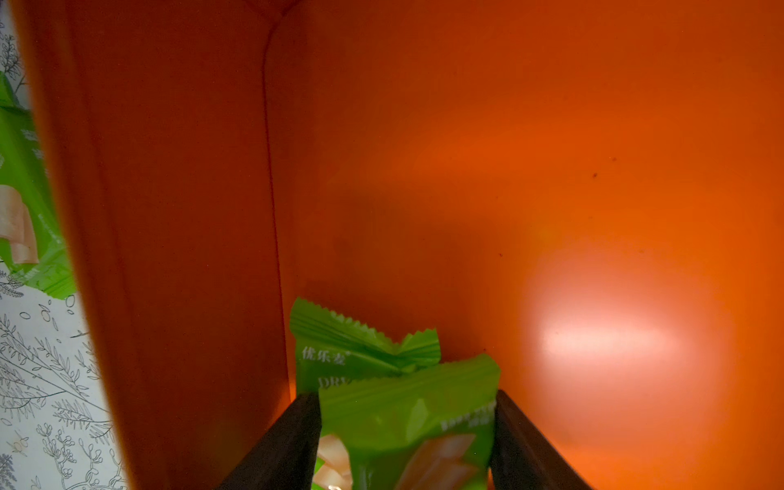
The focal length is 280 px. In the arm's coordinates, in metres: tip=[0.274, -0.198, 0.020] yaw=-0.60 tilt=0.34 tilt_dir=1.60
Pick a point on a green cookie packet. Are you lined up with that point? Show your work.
Green cookie packet: at (406, 429)
Spot straight below the gripper: (397, 402)
Offset right in the image ≈ 0.007 m
Offset up in the image ≈ 0.010 m, after correcting for the viewing angle (in raw pixels, the point is below the landing spot)
Image right, in the arm's axes = (cos(yaw), sin(yaw)) = (cos(-0.60), sin(-0.60)) = (0.825, -0.565)
Image up, in the arm's axes = (-sin(yaw), cos(yaw)) = (0.565, 0.825)
Move = offset right · image right + offset up · image up = 0.007 · (0.825, -0.565) + 0.010 · (0.565, 0.825) = (0.011, 0.004) m
New position = tip + move = (0.274, -0.198) + (0.011, 0.004) = (0.285, -0.194) m
Length of the move = √(0.011² + 0.004²) = 0.012 m
Lined up (within 0.02 m)? 0.012 < 0.02, so yes
